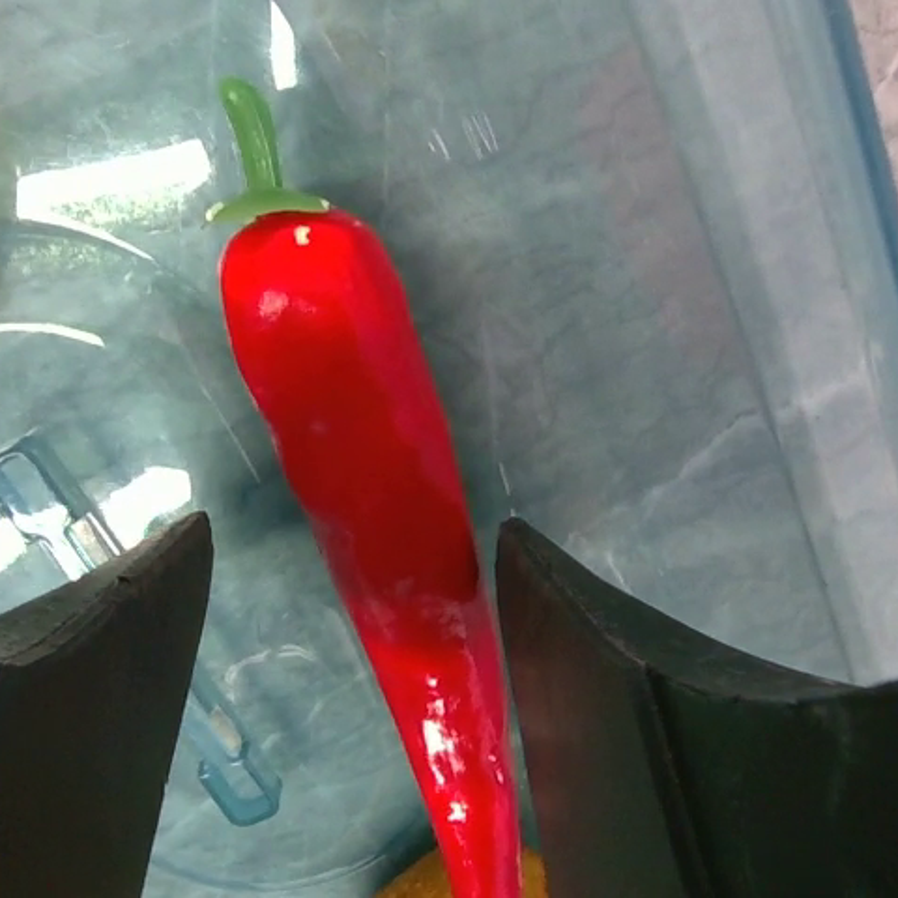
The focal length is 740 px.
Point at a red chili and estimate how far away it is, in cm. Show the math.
Location: (362, 468)
Opposite edges: (304, 510), (457, 460)
Size in the image = √((457 - 304)² + (510 - 460)²) = 161 px
Actual size ≈ 3.0 cm
Depth = focal length · actual size / size in the image = 740 · 3.0 / 161 = 13.8 cm
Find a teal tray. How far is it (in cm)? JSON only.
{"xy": [734, 281], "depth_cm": 14.5}
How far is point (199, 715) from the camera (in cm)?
18.0
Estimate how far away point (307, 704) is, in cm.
18.0
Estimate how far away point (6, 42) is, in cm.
12.8
